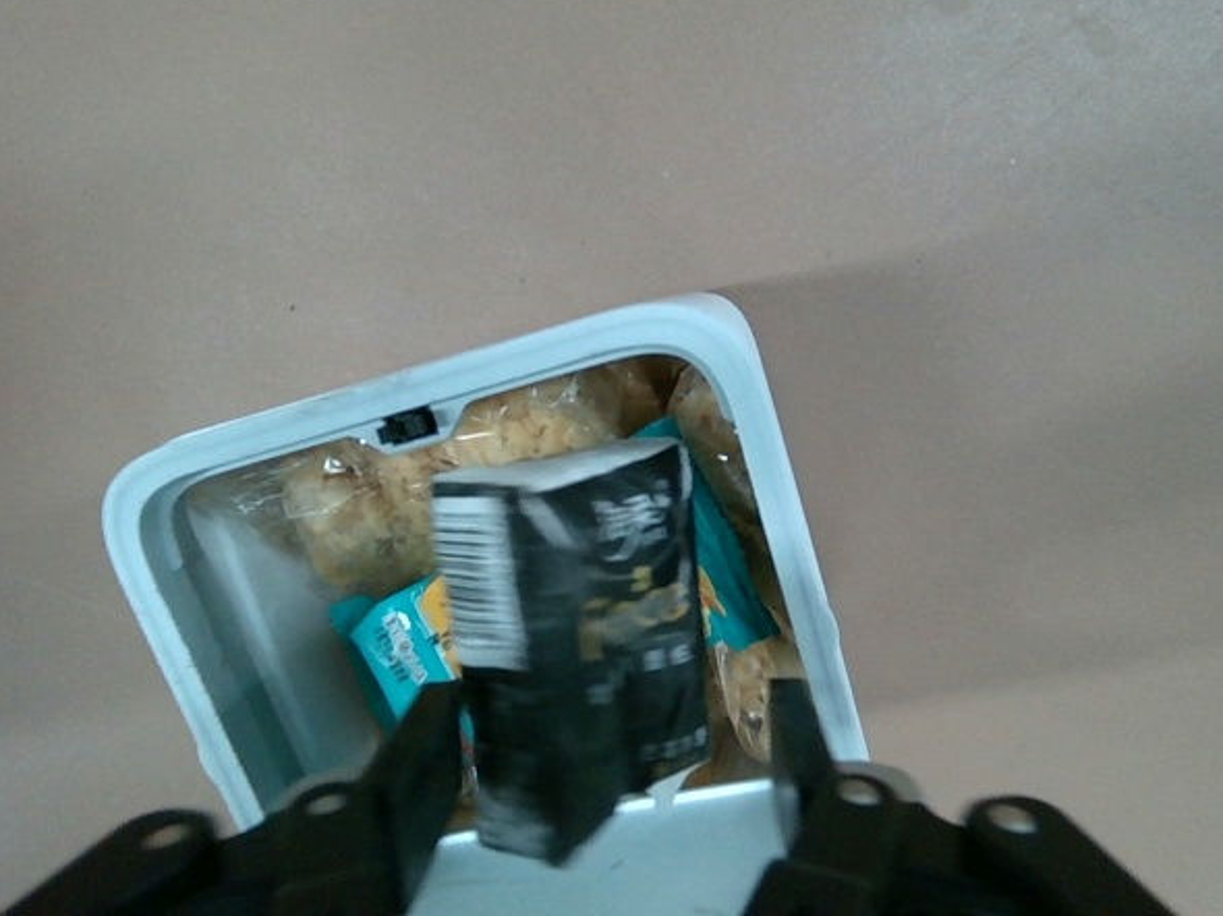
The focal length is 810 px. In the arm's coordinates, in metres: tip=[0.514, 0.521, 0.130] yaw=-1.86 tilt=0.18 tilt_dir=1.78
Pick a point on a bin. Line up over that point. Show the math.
Bin: pixel (148, 544)
Spot straight below the gripper: (613, 713)
Gap right in the picture ≈ -0.103 m
Gap up in the picture ≈ 0.031 m
Picture right, in the arm's axes = (cos(yaw), sin(yaw)) = (cos(-1.86), sin(-1.86)) = (-0.285, -0.958)
Picture up, in the arm's axes = (-sin(yaw), cos(yaw)) = (0.958, -0.285)
Move = gap right × picture right + gap up × picture up = -0.103 × (-0.285, -0.958) + 0.031 × (0.958, -0.285) = (0.059, 0.090) m
New position = tip + move = (0.514, 0.521) + (0.059, 0.090) = (0.573, 0.611) m
Distance to move = √(0.059² + 0.090²) = 0.108 m
Lined up before moving (within 0.02 m)? 0.108 ≥ 0.02, so no
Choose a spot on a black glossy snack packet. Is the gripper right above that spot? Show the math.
Black glossy snack packet: pixel (575, 647)
Spot straight below the gripper: (613, 713)
Gap right in the picture ≈ -0.003 m
Gap up in the picture ≈ 0.023 m
Picture right, in the arm's axes = (cos(yaw), sin(yaw)) = (cos(-1.86), sin(-1.86)) = (-0.285, -0.958)
Picture up, in the arm's axes = (-sin(yaw), cos(yaw)) = (0.958, -0.285)
Move = gap right × picture right + gap up × picture up = -0.003 × (-0.285, -0.958) + 0.023 × (0.958, -0.285) = (0.023, -0.004) m
New position = tip + move = (0.514, 0.521) + (0.023, -0.004) = (0.537, 0.517) m
Distance to move = √(0.023² + (-0.004)²) = 0.023 m
Lined up (within 0.02 m)? 0.023 ≥ 0.02, so no
